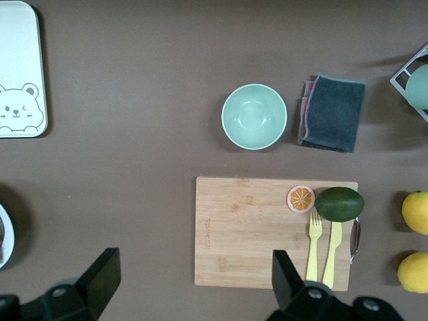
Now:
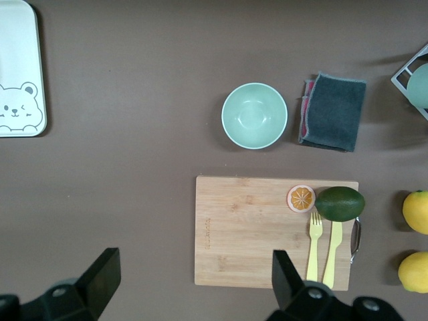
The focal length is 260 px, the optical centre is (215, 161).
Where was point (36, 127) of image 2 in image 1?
[37, 128]
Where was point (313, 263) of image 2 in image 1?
[313, 264]
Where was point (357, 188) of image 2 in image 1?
[356, 189]
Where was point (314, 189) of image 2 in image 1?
[314, 190]
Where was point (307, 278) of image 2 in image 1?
[307, 278]
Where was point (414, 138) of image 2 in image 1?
[413, 139]
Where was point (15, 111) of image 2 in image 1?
[16, 112]
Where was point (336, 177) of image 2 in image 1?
[336, 178]
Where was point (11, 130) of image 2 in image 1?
[12, 130]
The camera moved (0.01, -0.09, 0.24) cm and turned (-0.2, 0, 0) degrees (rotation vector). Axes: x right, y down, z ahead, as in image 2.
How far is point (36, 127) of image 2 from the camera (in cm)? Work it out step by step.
Match in image 1: (37, 128)
Lens distortion: small
With the camera's turn undone = (37, 128) rotated by (0.2, 0, 0) degrees = (37, 127)
Parallax in x = 37 - 36 = 1 px, too small to triangulate
Depth ≈ 53.9 cm
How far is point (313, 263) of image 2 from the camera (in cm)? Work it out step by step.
Match in image 1: (313, 264)
Lens distortion: small
With the camera's turn undone = (313, 264) rotated by (0.2, 0, 0) degrees = (313, 263)
Parallax in x = 313 - 313 = 0 px, too small to triangulate
Depth ≈ 53.8 cm
